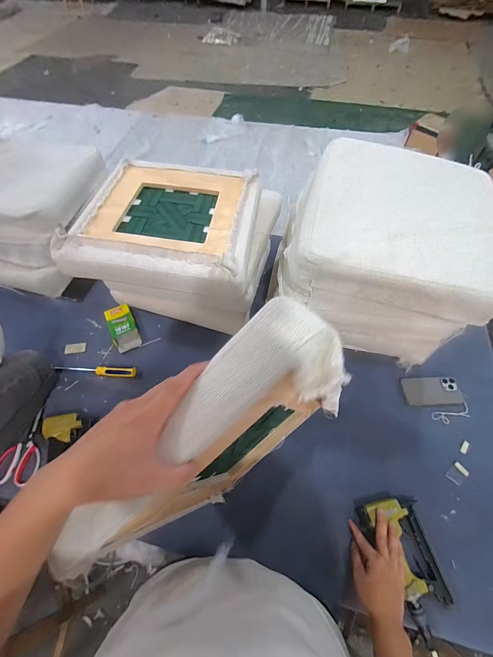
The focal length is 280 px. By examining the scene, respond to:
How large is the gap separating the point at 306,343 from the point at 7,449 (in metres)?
0.881

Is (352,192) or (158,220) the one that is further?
(158,220)

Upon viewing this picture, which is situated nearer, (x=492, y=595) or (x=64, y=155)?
(x=492, y=595)

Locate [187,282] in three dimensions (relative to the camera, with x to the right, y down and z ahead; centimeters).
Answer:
(-14.0, -11.0, 67.4)

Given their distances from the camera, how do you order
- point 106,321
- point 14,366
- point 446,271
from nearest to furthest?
point 446,271 → point 14,366 → point 106,321

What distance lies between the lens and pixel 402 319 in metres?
0.686

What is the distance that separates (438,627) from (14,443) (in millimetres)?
1072

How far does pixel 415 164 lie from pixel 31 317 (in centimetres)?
129.7

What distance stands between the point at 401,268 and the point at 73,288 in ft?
3.448

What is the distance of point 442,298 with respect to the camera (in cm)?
58.1

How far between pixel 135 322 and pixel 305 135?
6.069ft

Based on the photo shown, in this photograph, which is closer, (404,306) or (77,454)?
(77,454)

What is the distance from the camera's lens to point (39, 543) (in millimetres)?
286

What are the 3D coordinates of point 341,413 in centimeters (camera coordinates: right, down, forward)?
(26.1, 23.4, 78.1)

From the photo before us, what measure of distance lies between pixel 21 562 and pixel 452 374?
1019 mm

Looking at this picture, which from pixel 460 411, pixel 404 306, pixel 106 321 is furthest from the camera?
pixel 106 321

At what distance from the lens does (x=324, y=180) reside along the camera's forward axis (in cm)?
70.3

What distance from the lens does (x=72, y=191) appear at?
95.4cm

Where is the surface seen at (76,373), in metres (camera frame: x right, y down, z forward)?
(-0.518, 0.137, 0.866)

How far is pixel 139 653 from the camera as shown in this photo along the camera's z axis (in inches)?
10.65

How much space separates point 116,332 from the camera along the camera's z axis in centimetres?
91.9

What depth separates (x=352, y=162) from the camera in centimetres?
73.1

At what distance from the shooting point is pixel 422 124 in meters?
1.850
